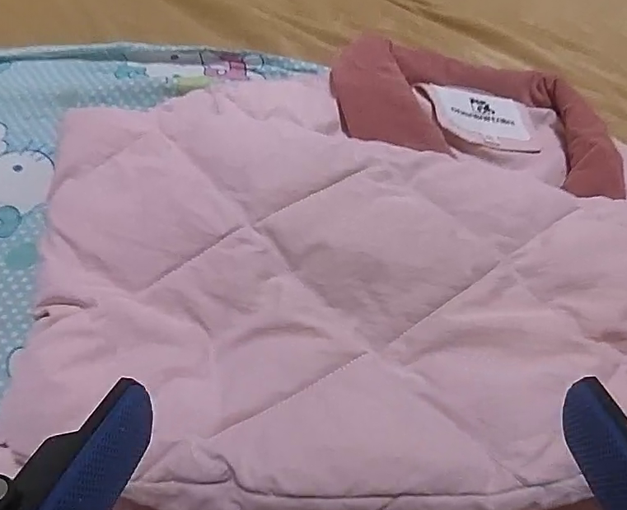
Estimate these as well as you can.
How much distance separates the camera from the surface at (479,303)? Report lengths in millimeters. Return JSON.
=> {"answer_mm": 193}
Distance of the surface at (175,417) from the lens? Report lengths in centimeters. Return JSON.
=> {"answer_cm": 15.6}
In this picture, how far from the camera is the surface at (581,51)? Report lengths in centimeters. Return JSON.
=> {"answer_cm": 54.2}
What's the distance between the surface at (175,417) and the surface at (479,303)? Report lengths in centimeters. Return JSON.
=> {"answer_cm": 12.2}
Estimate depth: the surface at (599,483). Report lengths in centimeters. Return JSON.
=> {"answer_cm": 7.9}
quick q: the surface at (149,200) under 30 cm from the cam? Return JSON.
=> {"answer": true}
